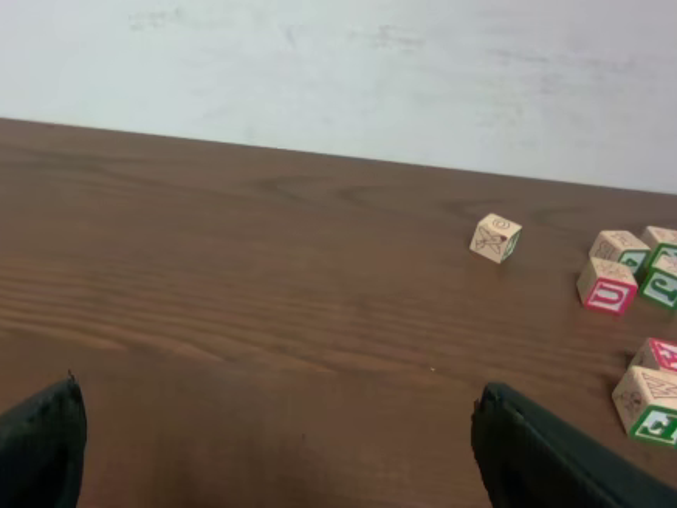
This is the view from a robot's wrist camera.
What's the straight-line gap from fingertip to the red-faced block at x=676, y=360? 0.338 m
